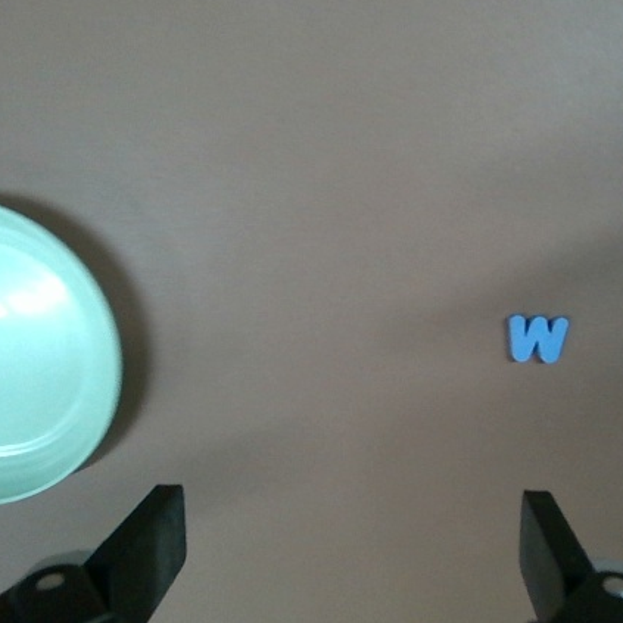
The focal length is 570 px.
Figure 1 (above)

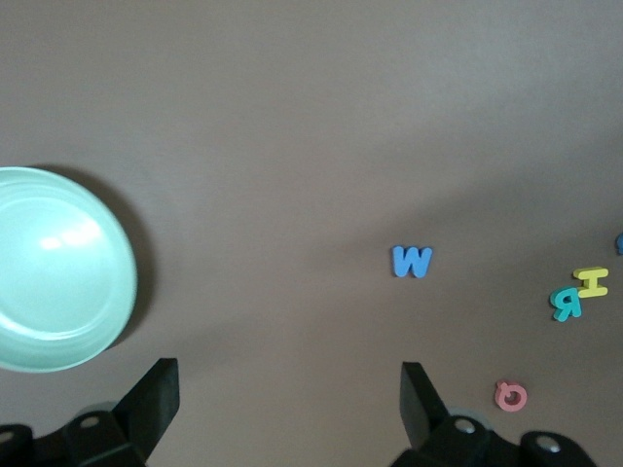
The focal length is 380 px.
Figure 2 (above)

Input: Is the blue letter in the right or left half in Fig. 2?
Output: Right.
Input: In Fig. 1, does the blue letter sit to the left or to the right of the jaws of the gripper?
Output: Right.
